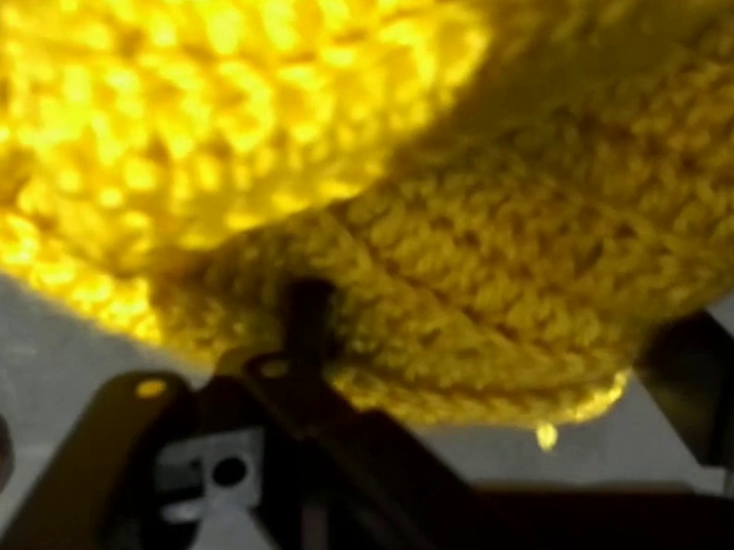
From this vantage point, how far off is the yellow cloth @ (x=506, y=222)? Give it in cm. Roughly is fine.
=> ~14 cm
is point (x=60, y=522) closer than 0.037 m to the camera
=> no
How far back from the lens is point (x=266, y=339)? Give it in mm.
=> ~144 mm
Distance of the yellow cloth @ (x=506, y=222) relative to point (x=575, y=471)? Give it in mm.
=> ~104 mm
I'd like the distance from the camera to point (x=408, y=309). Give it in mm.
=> ~140 mm
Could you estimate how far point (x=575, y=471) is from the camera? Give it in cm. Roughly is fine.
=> ~21 cm
